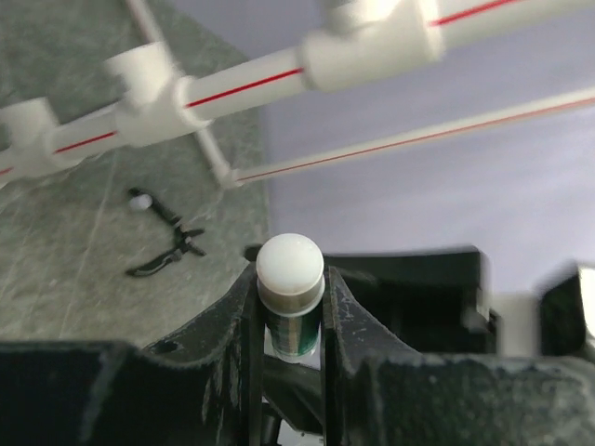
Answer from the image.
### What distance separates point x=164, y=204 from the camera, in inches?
26.0 inches

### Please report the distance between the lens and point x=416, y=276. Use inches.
7.9 inches

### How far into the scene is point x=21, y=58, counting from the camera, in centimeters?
49.7 centimeters

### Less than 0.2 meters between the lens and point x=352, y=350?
Yes

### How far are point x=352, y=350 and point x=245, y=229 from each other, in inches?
30.8 inches

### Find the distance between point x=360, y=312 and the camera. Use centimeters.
9.6 centimeters

